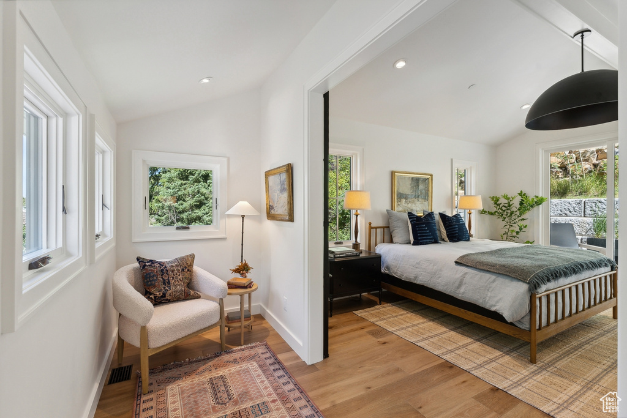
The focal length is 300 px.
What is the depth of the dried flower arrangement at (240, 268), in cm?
306.1
